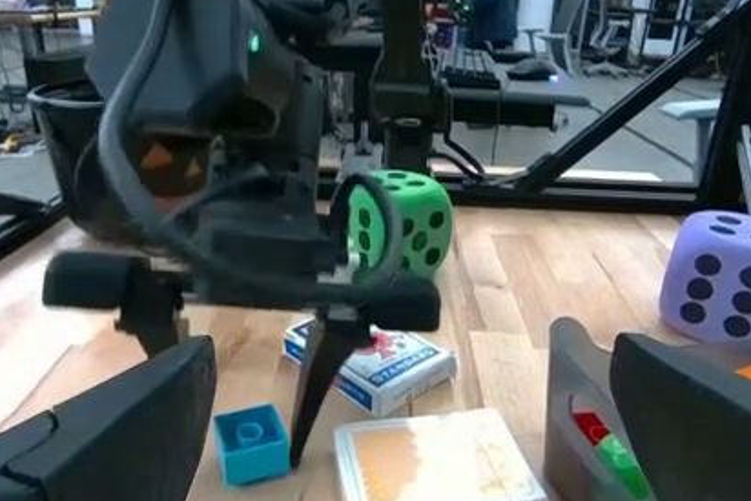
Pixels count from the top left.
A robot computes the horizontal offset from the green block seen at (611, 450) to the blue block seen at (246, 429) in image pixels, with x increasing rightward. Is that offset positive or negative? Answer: Negative
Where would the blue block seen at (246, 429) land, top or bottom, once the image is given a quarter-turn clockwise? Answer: Top
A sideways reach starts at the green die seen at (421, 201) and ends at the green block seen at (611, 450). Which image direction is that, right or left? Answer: Right
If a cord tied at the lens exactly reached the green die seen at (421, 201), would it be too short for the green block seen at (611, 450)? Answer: No
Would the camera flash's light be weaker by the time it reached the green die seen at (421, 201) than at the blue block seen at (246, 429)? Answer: Yes
